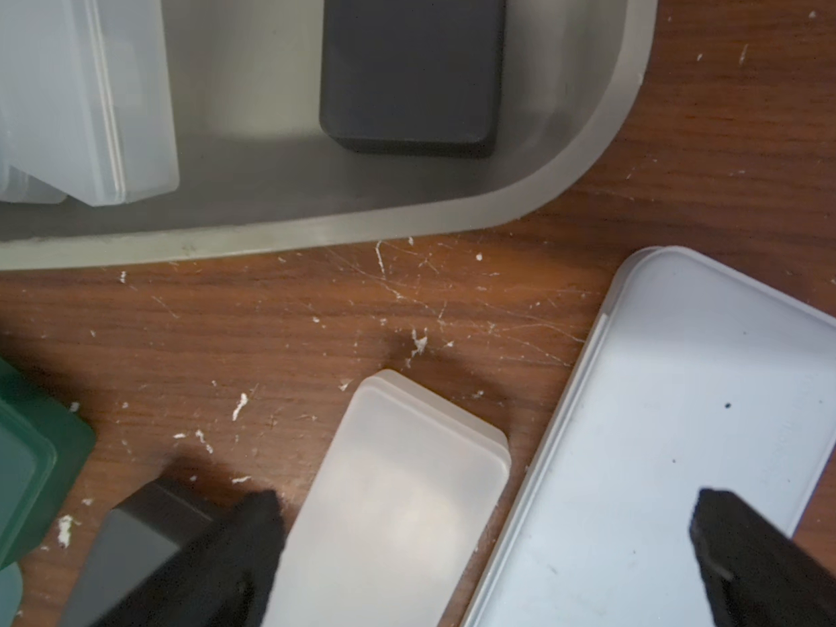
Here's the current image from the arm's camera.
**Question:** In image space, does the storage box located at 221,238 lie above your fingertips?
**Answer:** yes

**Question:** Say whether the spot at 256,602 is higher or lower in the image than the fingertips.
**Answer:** lower

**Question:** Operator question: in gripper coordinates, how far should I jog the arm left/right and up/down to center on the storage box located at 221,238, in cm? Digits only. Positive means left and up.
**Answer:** +7.5, +3.2

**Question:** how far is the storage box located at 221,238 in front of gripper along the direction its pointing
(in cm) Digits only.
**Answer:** 6.3

